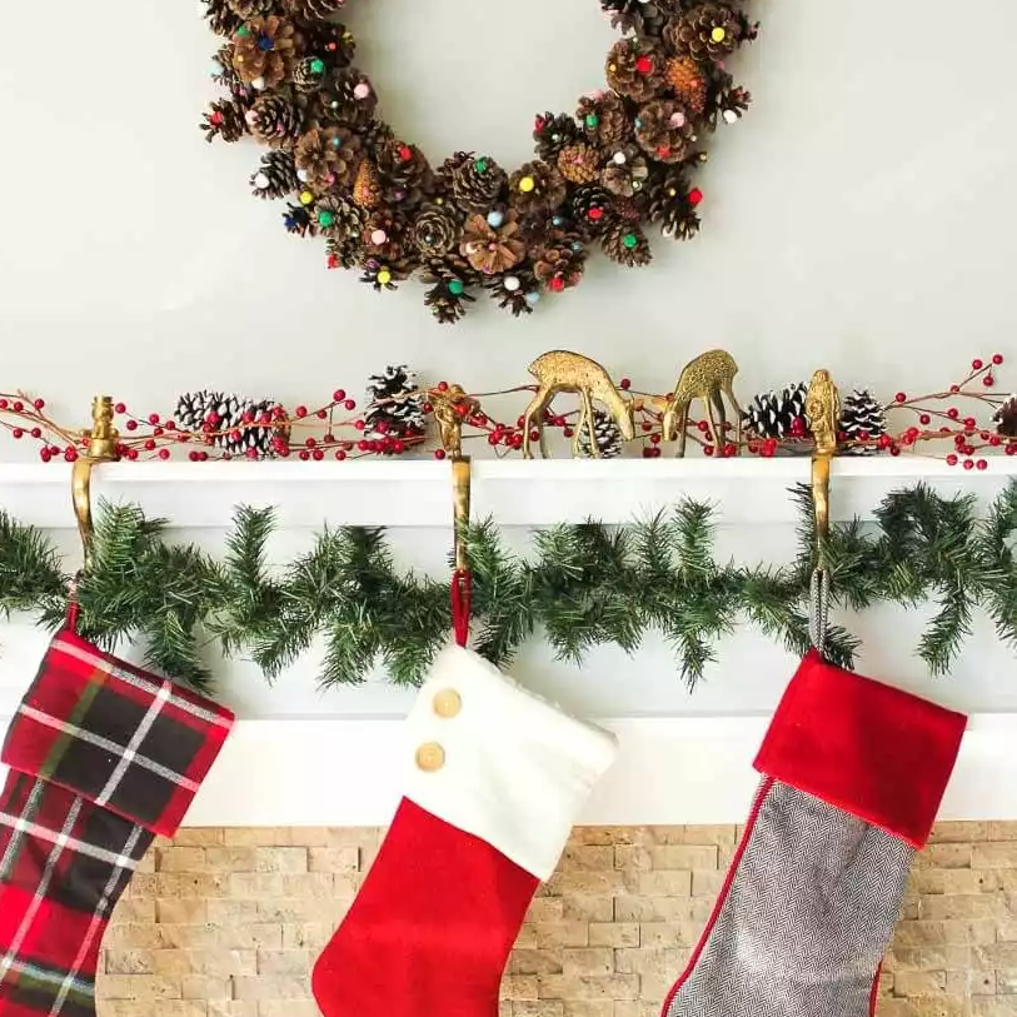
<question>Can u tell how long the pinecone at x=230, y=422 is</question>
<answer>0.11 meters</answer>
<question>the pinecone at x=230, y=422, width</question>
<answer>0.06 meters</answer>
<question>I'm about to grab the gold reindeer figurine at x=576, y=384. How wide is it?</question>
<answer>0.10 meters</answer>
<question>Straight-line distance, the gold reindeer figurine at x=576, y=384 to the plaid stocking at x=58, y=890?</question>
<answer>0.64 meters</answer>
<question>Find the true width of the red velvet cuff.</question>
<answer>0.16 meters</answer>
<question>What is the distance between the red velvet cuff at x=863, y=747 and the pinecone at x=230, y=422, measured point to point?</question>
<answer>0.64 meters</answer>
